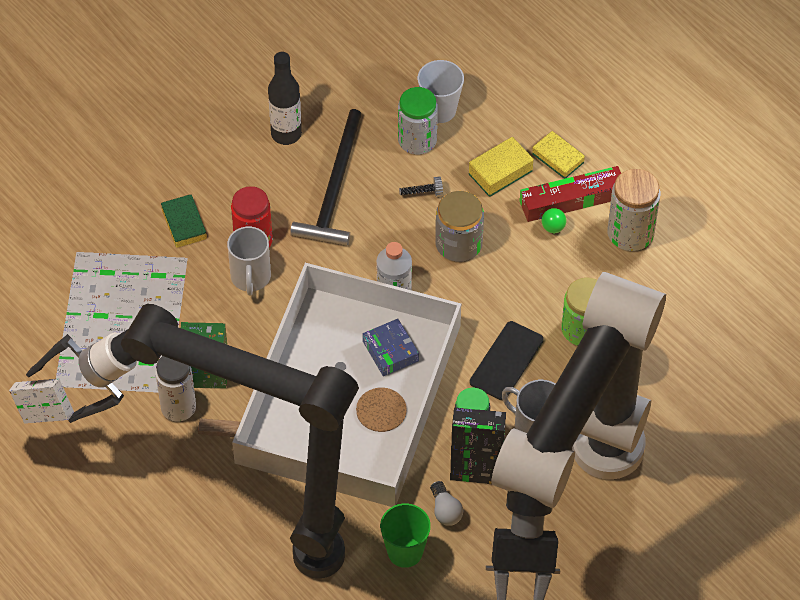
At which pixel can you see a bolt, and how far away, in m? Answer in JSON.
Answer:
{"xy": [425, 188], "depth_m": 4.830}

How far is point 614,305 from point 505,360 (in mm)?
573

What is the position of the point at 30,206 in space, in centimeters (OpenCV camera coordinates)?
(-70.3, -17.8, 483.4)

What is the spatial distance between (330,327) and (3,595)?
780 mm

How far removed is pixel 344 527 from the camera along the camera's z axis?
445.8 cm

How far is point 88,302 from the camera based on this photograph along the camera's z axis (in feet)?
15.469

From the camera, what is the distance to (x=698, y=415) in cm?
458.4

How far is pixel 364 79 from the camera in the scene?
16.415 feet

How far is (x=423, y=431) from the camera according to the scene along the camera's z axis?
14.975ft

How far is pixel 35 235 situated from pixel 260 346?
1.634 feet

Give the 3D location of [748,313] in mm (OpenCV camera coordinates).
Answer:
(645, 25, 4704)

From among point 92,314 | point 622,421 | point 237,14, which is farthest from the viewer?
point 237,14

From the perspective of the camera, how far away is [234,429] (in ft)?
14.923

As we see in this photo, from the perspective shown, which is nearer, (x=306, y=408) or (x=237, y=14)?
(x=306, y=408)

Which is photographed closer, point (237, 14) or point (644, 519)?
point (644, 519)

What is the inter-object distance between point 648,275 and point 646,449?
1.231 feet

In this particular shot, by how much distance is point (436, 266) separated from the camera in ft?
15.618

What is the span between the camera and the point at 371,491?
4.455 metres
